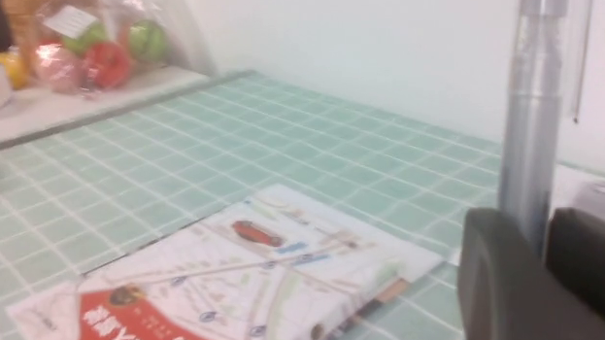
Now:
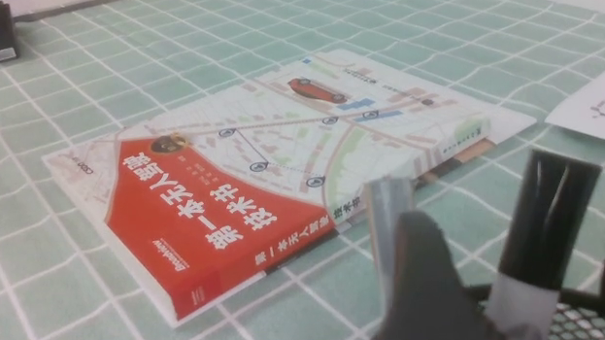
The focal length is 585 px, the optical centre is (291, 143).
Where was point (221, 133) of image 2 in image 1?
[173, 282]
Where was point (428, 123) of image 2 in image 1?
[353, 267]
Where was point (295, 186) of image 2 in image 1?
[240, 336]
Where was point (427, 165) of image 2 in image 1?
[353, 308]
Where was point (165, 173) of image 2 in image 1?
[123, 327]
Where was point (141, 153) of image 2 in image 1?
[100, 307]
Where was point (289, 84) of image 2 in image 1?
[233, 226]
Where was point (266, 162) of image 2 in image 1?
[214, 312]
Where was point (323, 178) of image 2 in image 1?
[264, 327]
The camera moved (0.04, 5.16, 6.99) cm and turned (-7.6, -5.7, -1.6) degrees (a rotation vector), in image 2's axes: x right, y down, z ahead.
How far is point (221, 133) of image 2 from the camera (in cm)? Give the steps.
In image 1: (173, 282)
Lens distortion: small
Corrected for the turn = (173, 282) rotated by (7.6, 5.7, 1.6) degrees = (232, 198)
Disparity in y = 198 − 133 = 65 px
Pixels from centre = 198 − 143 = 55 px
Depth = (focal length × move down − pixels from centre × move ahead) / disparity = (585 × 5.16 − 55 × 6.99) / 65 = (3018.6 − 384.45) / 65 = 2634.15 / 65 = 40.5 cm
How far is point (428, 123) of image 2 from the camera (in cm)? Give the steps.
In image 1: (353, 267)
Lens distortion: small
Corrected for the turn = (353, 267) rotated by (7.6, 5.7, 1.6) degrees = (409, 191)
Disparity in y = 191 − 123 = 68 px
Pixels from centre = 191 − 143 = 48 px
Depth = (focal length × move down − pixels from centre × move ahead) / disparity = (585 × 5.16 − 48 × 6.99) / 68 = (3018.6 − 335.52) / 68 = 2683.08 / 68 = 39.5 cm
